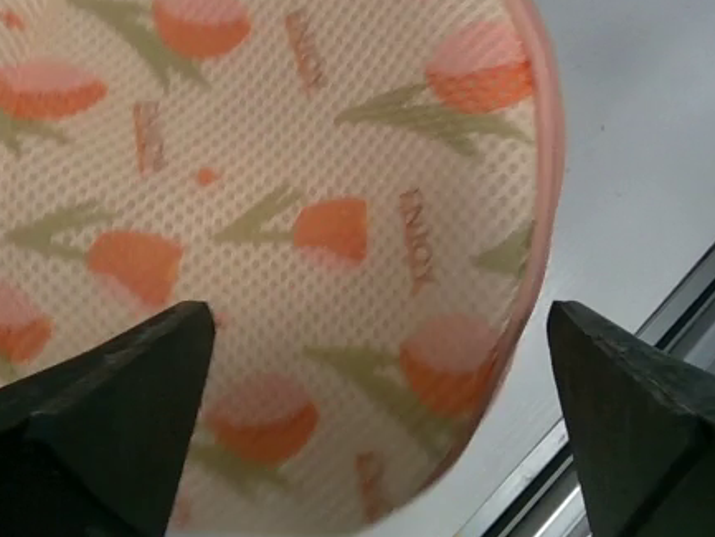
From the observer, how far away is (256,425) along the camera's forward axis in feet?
0.54

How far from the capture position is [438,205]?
147 millimetres

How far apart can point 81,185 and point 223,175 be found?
39 millimetres

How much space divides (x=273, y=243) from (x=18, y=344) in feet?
0.24

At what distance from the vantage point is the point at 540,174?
0.14m

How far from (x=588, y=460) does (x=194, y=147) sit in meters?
0.12

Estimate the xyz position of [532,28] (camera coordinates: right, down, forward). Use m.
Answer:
(0.040, -0.055, 0.142)

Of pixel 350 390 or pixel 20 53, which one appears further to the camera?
pixel 20 53

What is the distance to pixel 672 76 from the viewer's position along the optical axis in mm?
306

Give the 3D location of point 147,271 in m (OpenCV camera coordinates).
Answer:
(-0.053, 0.001, 0.167)

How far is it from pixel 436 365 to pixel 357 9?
0.09m

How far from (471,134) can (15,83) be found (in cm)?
12.9

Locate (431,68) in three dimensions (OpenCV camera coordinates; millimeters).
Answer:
(17, -47, 149)

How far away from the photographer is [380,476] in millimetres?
161

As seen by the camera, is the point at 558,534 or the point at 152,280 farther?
the point at 558,534

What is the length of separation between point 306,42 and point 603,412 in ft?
0.37

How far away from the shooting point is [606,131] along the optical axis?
0.956 ft

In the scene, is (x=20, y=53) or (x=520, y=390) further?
(x=520, y=390)

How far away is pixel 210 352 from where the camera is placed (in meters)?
0.15

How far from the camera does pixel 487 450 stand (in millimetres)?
256

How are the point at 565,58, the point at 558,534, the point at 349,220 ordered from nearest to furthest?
the point at 349,220 → the point at 558,534 → the point at 565,58

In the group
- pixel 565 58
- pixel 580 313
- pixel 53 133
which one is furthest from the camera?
pixel 565 58

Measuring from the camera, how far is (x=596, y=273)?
0.28m
